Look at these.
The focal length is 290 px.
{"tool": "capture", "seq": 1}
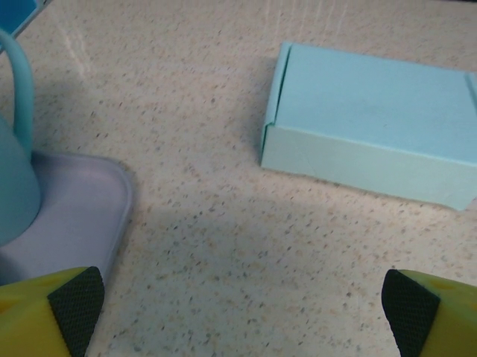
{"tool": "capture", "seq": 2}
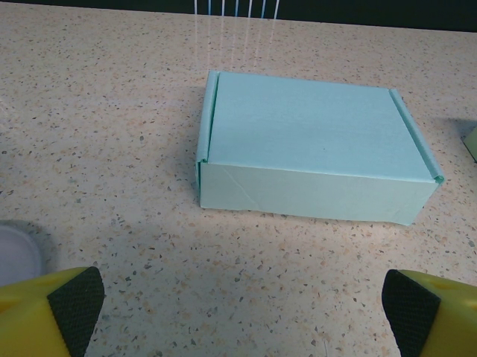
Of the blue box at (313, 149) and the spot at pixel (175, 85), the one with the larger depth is the spot at pixel (175, 85).
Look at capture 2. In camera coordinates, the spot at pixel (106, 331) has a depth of 6 inches.
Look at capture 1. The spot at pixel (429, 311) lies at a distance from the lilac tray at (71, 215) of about 8 inches.
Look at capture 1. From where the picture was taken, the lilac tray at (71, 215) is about 7 inches away.
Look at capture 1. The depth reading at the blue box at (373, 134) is 7 inches.
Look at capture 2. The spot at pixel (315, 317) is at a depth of 6 inches.
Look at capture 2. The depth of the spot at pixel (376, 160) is 7 inches.
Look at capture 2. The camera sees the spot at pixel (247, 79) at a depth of 9 inches.
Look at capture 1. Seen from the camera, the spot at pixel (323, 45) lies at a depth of 12 inches.
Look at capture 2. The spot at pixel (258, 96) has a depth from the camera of 8 inches.
